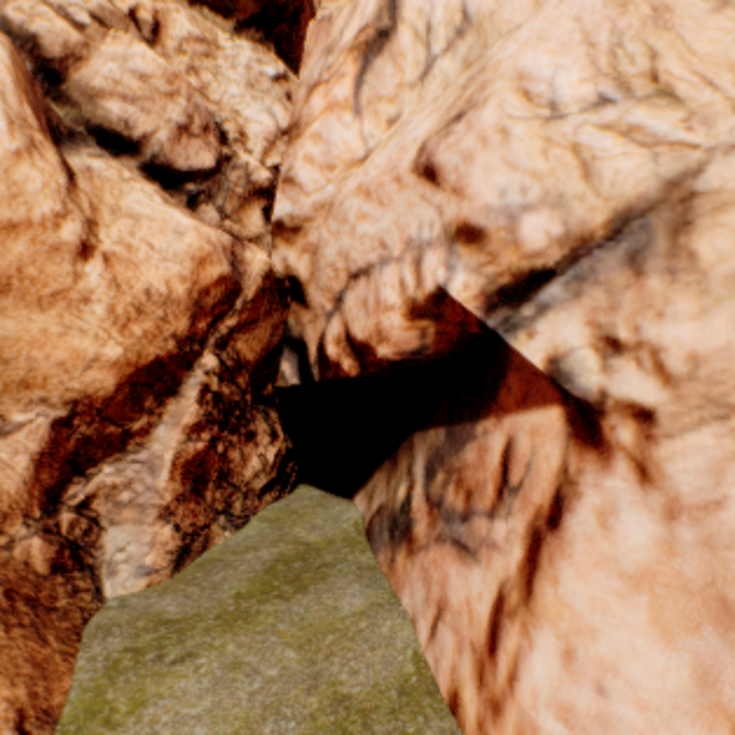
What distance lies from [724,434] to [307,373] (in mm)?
7549

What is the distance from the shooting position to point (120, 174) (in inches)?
404

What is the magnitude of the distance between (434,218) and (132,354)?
14.3 ft

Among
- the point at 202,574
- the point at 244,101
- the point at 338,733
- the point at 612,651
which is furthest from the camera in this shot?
the point at 244,101

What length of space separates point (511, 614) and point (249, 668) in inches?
148

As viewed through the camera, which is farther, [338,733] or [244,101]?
[244,101]

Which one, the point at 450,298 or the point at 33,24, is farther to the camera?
the point at 33,24

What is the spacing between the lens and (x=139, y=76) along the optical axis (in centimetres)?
1104

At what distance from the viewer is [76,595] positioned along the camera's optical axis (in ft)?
34.5

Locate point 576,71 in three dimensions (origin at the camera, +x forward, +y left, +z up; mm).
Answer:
(9466, -2470, 3345)

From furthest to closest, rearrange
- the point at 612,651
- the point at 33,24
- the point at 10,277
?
1. the point at 33,24
2. the point at 10,277
3. the point at 612,651

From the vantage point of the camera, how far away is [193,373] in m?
11.3

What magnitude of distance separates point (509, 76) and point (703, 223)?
11.3 feet

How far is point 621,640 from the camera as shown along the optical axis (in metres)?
6.48

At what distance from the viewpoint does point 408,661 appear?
944 cm

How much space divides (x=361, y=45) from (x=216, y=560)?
822cm

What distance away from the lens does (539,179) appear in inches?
340

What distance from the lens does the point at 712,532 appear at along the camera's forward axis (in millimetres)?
6099

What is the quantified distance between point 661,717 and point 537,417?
359 centimetres

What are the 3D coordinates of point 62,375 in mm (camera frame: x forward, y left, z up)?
(9974, 3955, -187)

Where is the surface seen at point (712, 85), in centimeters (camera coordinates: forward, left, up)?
(879, -380, 298)

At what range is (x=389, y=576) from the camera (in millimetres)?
11465

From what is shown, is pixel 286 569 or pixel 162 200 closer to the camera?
pixel 162 200
